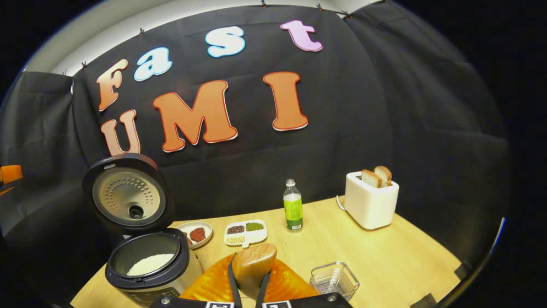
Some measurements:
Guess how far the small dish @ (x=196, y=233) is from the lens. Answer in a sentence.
The camera is 58.9 cm from the small dish @ (x=196, y=233).
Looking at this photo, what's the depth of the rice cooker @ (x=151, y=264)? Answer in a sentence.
The rice cooker @ (x=151, y=264) sits about 29.1 cm away.
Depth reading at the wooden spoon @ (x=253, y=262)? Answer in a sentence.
Its depth is about 9.2 cm.
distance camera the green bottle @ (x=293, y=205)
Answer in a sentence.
I'd say 55.2 cm.
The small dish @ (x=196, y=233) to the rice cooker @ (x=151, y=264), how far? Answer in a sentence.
That's roughly 30.0 cm.
